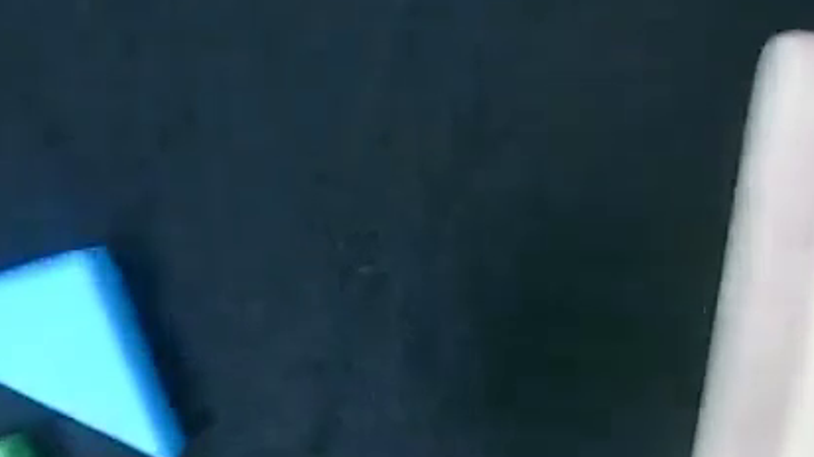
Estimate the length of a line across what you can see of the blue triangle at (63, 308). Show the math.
Physical size ≈ 2.5 cm
Edge pixels: (23, 394), (93, 247)
Apparent size = sqrt((93 - 23)^2 + (394 - 247)^2) = 163 px
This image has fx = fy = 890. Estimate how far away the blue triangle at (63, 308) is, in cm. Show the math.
Distance = focal length * physical size / apparent size = 890 * 2.5 / 163 = 13.7 cm
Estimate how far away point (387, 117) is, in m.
0.134
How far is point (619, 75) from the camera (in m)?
0.132
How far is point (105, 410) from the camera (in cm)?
13.5
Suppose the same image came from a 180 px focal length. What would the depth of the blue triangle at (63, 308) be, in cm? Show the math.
Distance = focal length * physical size / apparent size = 180 * 2.5 / 163 = 2.8 cm
